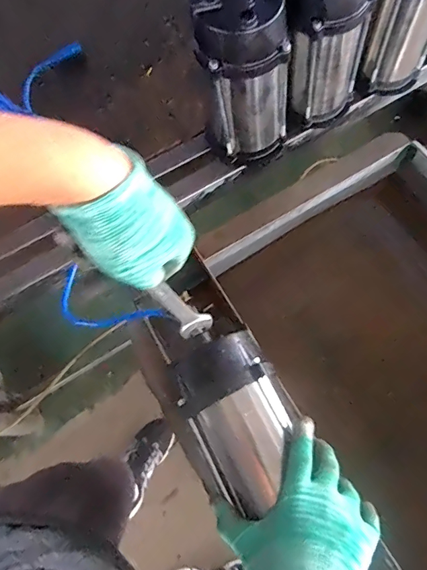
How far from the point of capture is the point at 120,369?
137.5cm

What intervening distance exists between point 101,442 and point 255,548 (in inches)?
41.10

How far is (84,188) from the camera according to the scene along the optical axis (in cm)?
25.4

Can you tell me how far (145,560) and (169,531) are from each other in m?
0.088

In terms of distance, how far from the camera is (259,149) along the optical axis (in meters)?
0.666

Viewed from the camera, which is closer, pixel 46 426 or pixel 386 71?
pixel 386 71

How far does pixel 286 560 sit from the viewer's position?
383mm

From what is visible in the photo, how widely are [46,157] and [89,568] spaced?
376mm

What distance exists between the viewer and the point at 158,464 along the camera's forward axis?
4.203 feet

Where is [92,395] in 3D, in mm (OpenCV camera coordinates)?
(-371, 337, 1360)

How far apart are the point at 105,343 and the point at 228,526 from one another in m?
0.890

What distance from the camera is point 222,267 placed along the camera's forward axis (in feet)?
2.347

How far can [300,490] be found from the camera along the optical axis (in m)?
0.416

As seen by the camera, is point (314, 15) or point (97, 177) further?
point (314, 15)

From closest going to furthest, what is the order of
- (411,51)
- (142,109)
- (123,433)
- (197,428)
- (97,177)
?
(97,177) < (197,428) < (411,51) < (142,109) < (123,433)

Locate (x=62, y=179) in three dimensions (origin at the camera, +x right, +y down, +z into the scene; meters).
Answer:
(-0.086, -0.061, 0.246)

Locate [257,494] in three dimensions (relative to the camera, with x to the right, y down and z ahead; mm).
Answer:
(48, 218, 451)

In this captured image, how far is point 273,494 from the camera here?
44.7cm

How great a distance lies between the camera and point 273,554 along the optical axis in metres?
0.394

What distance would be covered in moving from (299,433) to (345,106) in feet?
1.793

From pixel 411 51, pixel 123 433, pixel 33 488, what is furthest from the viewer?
pixel 123 433

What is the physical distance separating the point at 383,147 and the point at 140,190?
555 millimetres
